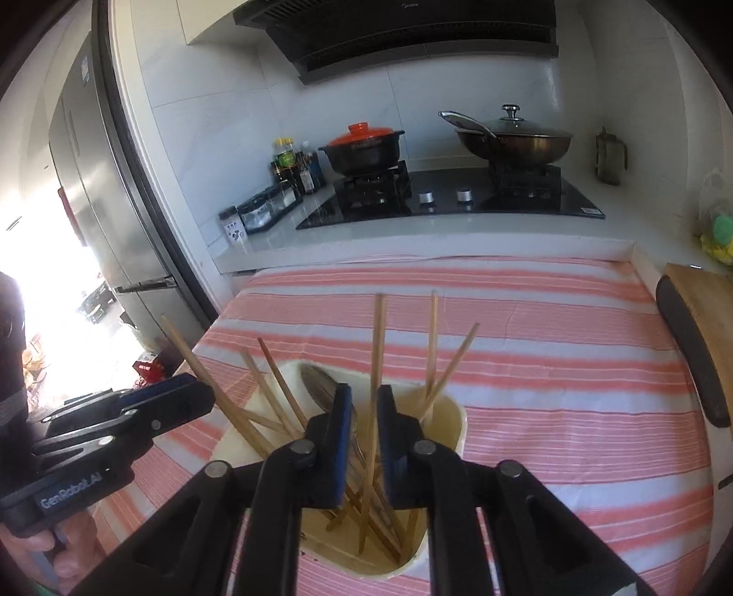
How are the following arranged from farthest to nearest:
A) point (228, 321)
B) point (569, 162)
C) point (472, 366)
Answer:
1. point (569, 162)
2. point (228, 321)
3. point (472, 366)

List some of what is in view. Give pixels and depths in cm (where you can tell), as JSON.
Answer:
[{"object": "cream utensil holder", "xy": [451, 414], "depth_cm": 16.3}, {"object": "upright chopstick", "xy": [377, 338]}, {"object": "fridge", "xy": [95, 193]}]

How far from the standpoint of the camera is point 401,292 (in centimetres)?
46.8

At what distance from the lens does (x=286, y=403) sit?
0.712 ft

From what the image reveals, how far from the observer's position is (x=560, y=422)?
0.746 ft

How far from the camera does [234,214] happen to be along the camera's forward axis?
0.691 meters

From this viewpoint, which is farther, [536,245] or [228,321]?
[228,321]

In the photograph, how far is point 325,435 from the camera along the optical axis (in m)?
0.088

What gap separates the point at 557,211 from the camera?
464 mm

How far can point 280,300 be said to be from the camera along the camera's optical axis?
1.788ft

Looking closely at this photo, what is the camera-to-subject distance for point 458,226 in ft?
1.638

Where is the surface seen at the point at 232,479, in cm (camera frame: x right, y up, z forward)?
(-3.7, -4.6, 6.4)

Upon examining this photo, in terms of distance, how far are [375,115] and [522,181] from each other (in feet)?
1.942

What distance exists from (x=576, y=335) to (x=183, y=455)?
1.879ft

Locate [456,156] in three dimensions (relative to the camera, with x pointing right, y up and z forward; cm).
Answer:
(33.9, 57.3, 84.5)

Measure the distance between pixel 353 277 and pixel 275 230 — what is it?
352mm

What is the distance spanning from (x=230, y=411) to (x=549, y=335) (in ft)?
1.233

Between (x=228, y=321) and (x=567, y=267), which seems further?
(x=228, y=321)
